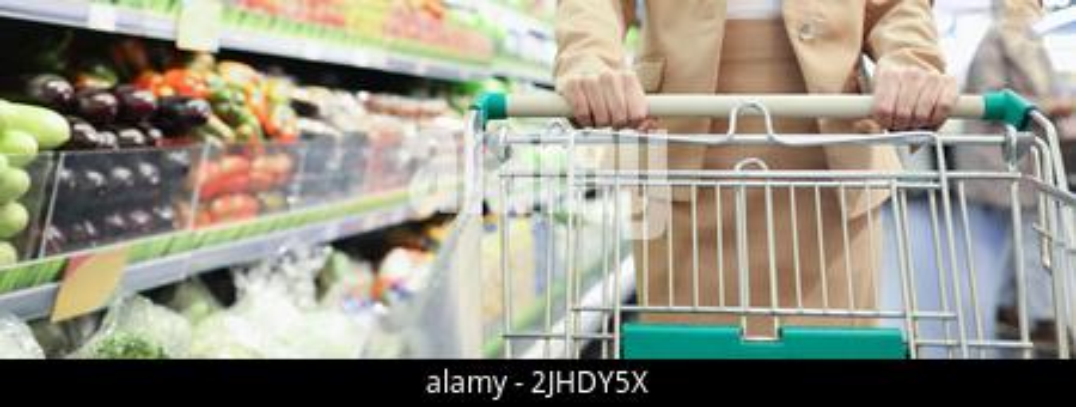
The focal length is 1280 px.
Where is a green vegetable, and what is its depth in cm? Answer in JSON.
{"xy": [127, 348], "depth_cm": 165.9}
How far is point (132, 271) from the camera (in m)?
1.564
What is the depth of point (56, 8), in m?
1.448
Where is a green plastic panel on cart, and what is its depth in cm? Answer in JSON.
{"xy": [759, 348], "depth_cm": 119.5}
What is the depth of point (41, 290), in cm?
144.1
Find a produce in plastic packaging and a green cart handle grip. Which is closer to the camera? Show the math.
Produce in plastic packaging: pixel (139, 333), depth ≈ 169.9 cm
Green cart handle grip: pixel (773, 106), depth ≈ 126.1 cm
Depths: 126.1 < 169.9
Closer: green cart handle grip
